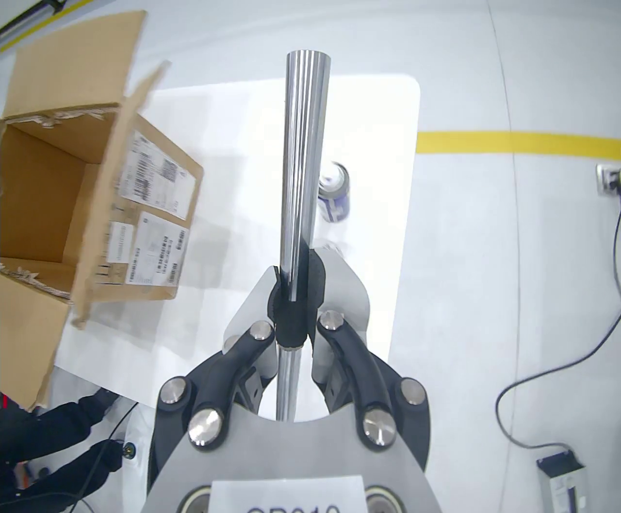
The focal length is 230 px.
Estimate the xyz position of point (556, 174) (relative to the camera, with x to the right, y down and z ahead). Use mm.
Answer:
(912, -318, 771)

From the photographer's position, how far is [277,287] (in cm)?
11.7

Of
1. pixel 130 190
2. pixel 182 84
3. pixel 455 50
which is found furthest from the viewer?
pixel 182 84

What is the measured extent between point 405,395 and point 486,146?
1116mm

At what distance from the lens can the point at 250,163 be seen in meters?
0.395

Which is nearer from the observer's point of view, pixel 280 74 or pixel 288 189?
pixel 288 189

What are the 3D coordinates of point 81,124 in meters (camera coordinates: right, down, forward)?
(-0.319, -0.198, 0.309)

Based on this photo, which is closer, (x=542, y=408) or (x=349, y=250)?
(x=349, y=250)

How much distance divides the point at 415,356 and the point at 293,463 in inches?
34.53

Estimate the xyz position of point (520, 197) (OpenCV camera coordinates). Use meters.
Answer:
(0.765, -0.227, 0.786)

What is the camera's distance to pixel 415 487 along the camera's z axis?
6.0 centimetres

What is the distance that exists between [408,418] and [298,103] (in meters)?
0.116

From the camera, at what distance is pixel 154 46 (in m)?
1.277

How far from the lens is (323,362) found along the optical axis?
9.0 cm

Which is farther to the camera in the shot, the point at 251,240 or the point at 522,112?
the point at 522,112

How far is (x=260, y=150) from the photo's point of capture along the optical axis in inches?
15.50

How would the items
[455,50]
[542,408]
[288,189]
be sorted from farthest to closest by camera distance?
1. [455,50]
2. [542,408]
3. [288,189]

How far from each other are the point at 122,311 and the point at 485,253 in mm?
1026

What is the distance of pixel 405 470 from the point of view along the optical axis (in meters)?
0.061

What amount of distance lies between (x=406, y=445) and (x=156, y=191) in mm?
380

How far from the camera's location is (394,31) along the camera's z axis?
97.5 centimetres

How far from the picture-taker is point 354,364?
0.248 ft

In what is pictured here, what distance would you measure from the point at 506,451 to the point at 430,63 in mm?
1475
